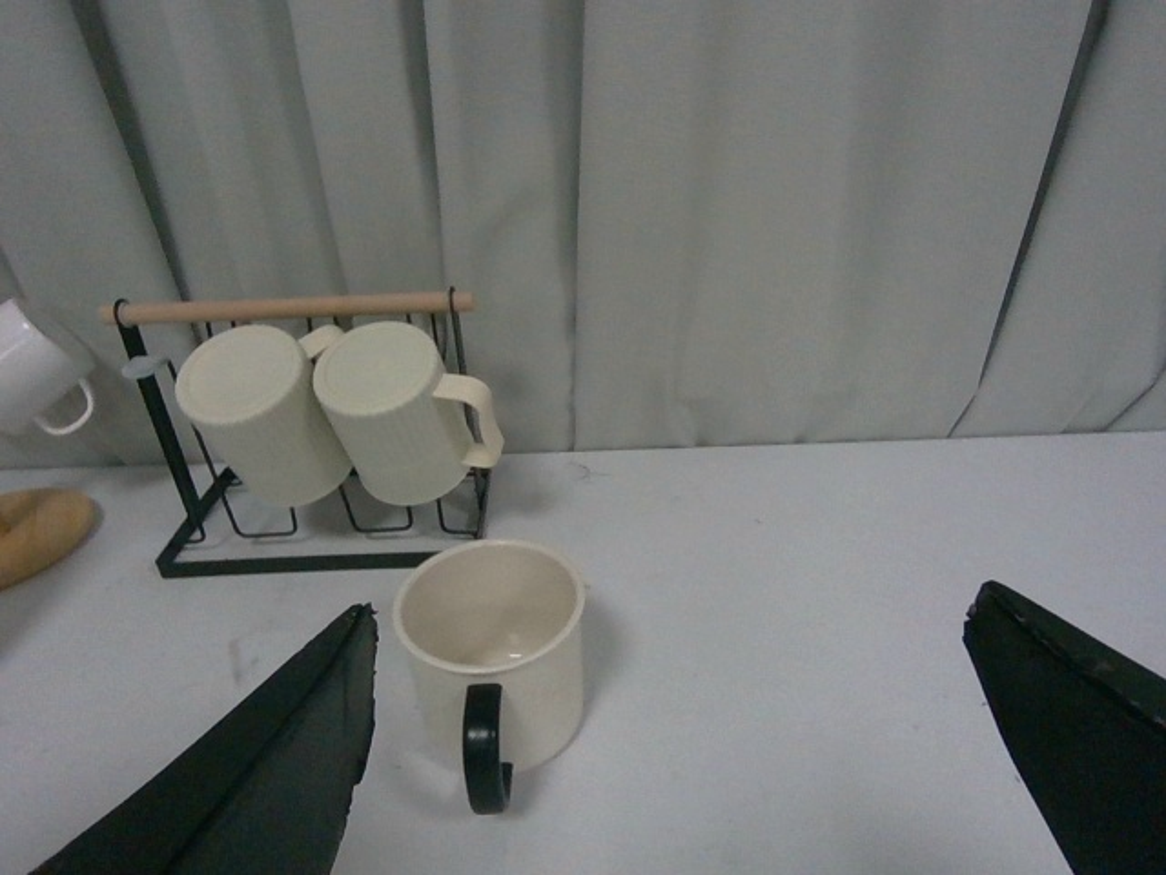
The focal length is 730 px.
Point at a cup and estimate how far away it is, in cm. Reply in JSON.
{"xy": [487, 611], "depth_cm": 40.8}
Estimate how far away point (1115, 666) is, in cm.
7.8
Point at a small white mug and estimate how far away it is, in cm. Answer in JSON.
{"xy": [245, 383], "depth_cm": 41.6}
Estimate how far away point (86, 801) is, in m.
0.361
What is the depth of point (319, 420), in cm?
44.0
